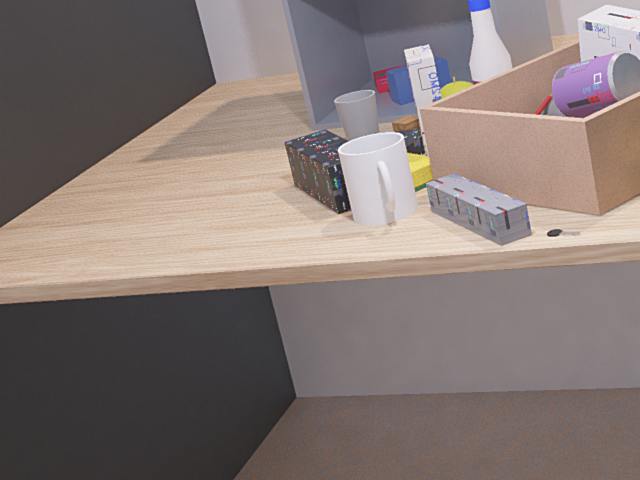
Going straight from the box near (479, 209) to the cup near (358, 114) covers 0.47 m.
From the viewpoint, the cup near (358, 114) is farther than the box near (479, 209) by approximately 0.42 m.
The mug near (378, 178) has a depth from the camera of 1.77 m.
In camera coordinates, the spot at pixel (293, 73) has a depth of 2.85 m.
The estimated depth of the can near (596, 83) from the camera is 1.74 m.
